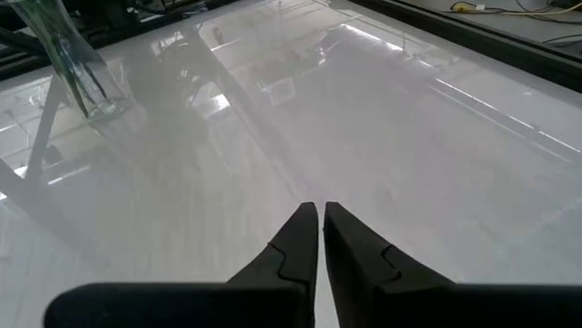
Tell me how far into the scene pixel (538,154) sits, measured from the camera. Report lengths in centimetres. 23 cm
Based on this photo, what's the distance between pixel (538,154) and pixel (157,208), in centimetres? 29 cm
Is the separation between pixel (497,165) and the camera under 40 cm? yes
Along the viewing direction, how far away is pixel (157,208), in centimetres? 26 cm
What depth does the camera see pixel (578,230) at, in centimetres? 18 cm
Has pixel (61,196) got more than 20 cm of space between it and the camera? yes
